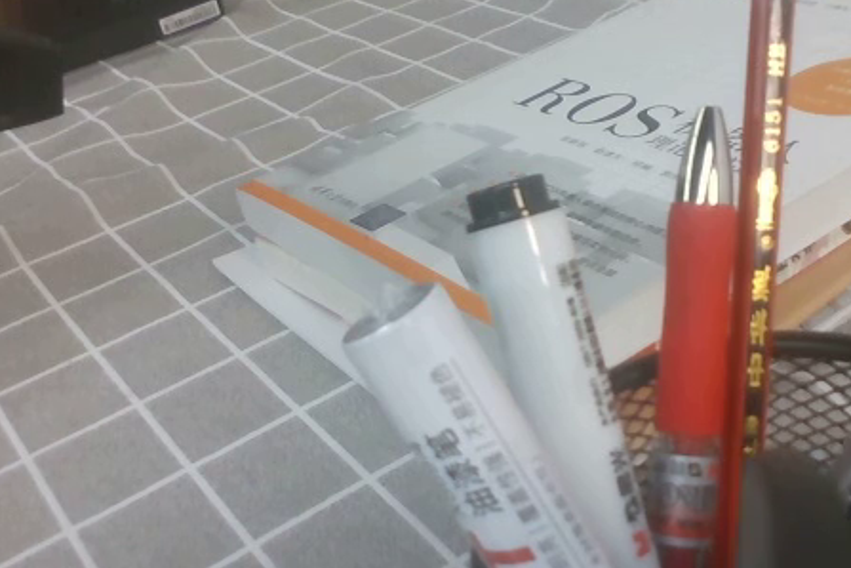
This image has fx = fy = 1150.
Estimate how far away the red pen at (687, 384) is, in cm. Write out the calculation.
True size ≈ 1.1 cm
Endpoints: (657, 382), (723, 387)
Apparent size = √((723 − 657)² + (387 − 382)²) = 66 px
Depth = focal length × true size / apparent size = 1150 × 1.1 / 66 = 19.2 cm
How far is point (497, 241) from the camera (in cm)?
17.3
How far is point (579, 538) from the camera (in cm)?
15.2
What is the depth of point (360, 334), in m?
0.144
